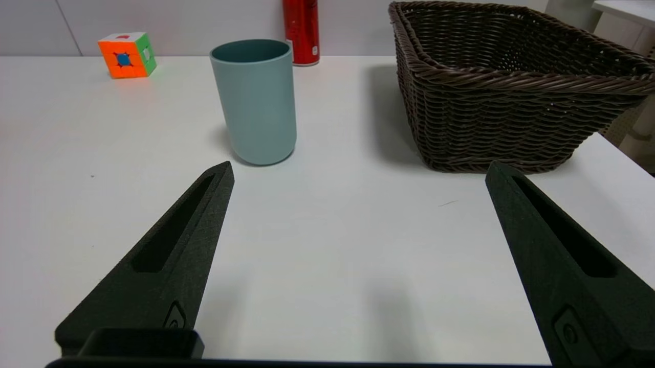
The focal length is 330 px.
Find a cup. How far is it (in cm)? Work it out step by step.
Pixel: (256, 102)
Edge pixels: (251, 39), (255, 165)
Size in the image = √((255 − 251)² + (165 − 39)²) = 126 px
Actual size ≈ 12.0 cm
Depth = focal length × actual size ÷ size in the image = 330 × 12.0 ÷ 126 = 31.4 cm
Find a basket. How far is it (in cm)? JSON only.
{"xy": [511, 96], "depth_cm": 25.3}
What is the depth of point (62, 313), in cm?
21.0
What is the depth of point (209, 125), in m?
0.40
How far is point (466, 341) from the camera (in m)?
0.20
